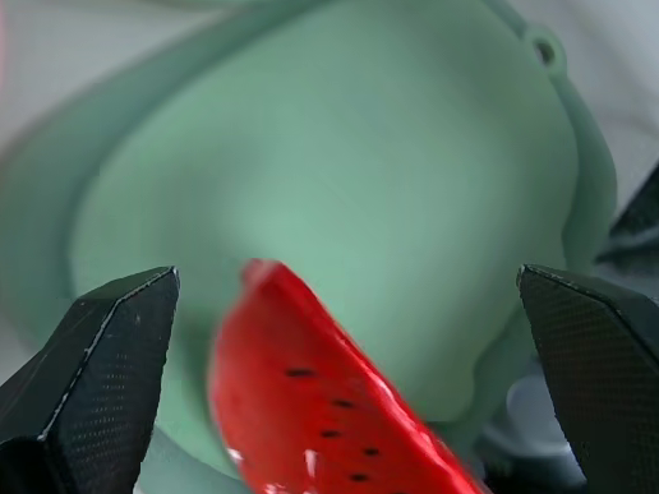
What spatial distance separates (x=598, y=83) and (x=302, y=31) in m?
0.221

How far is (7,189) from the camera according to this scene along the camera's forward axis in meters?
0.163

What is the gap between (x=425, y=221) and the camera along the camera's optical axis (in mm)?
240

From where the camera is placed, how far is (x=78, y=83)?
0.596ft

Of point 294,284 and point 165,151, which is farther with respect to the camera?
point 165,151

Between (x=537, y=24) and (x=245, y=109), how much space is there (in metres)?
0.219

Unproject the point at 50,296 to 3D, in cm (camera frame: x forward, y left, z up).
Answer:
(16.3, 9.3, -1.7)

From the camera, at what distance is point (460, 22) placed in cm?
28.9

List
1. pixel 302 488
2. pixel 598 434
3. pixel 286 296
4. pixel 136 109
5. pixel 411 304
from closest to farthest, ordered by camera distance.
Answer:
pixel 598 434 < pixel 286 296 < pixel 302 488 < pixel 136 109 < pixel 411 304

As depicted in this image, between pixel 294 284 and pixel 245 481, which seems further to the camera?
pixel 245 481

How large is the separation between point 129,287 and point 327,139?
0.522 feet

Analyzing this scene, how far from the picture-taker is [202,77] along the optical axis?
20.4cm

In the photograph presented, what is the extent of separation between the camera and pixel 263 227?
0.201 metres

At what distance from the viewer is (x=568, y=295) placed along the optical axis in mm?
86

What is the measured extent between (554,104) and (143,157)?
0.247m

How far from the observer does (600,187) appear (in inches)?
12.30

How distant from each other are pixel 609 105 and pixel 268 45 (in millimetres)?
245

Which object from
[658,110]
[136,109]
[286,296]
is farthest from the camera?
[658,110]

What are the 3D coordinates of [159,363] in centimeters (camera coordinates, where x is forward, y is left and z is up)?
(8.8, 3.0, -2.1)

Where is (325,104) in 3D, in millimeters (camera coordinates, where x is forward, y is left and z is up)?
(229, 2, 65)

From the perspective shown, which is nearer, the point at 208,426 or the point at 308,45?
the point at 208,426

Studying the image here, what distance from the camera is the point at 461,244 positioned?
247 millimetres

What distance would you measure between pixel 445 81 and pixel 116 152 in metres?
0.174
